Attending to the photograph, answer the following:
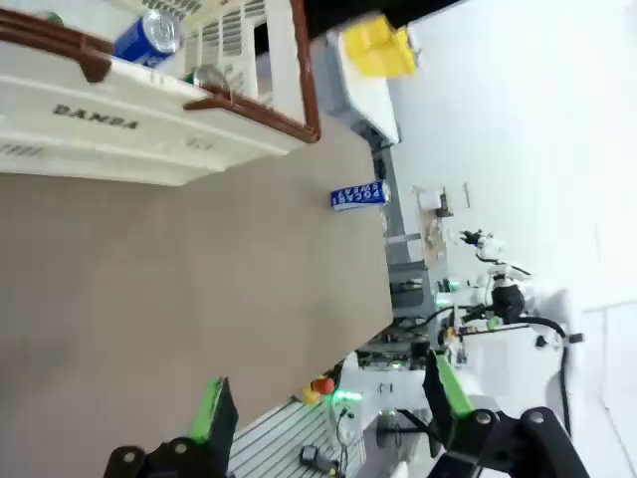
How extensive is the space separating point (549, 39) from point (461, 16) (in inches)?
46.64

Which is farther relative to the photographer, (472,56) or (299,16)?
(472,56)

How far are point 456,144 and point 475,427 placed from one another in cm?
428.3

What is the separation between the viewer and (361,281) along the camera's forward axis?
0.918 metres

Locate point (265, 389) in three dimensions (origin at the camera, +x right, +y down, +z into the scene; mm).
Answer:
(-83, 222, 524)

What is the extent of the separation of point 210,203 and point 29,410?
34.7 cm

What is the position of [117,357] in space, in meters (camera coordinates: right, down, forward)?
(-0.208, 0.115, 0.322)

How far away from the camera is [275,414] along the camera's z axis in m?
0.748

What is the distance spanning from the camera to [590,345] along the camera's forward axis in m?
3.068

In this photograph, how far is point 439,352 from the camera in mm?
2432

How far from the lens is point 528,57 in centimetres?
336.5

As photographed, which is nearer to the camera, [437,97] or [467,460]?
[467,460]

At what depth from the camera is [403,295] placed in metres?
2.800

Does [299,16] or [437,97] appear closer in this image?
[299,16]

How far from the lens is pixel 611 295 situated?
2.954 m

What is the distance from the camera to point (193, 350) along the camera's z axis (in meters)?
0.416

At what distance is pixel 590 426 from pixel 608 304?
4.396 feet
